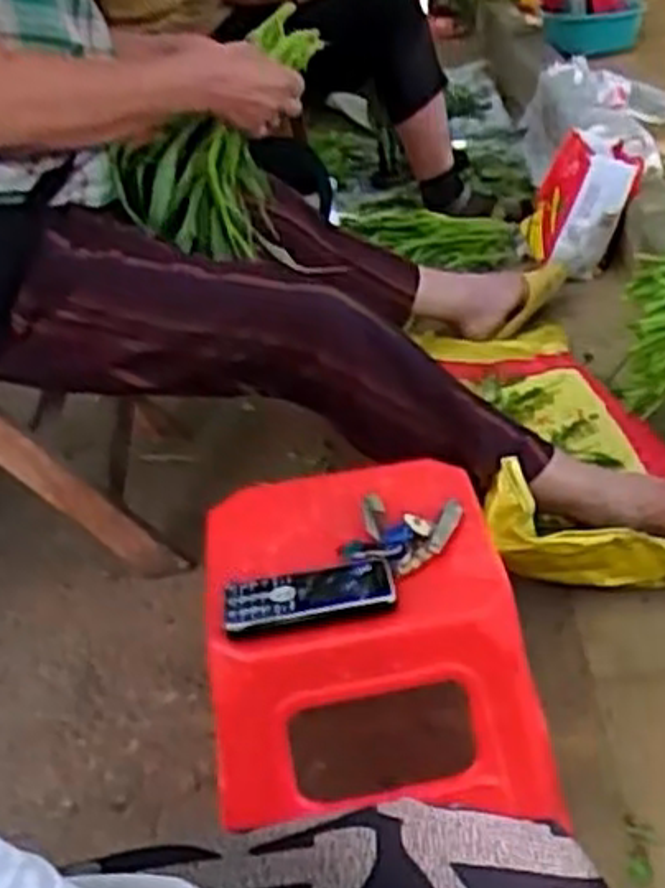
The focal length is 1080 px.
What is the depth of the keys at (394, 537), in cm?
85.4
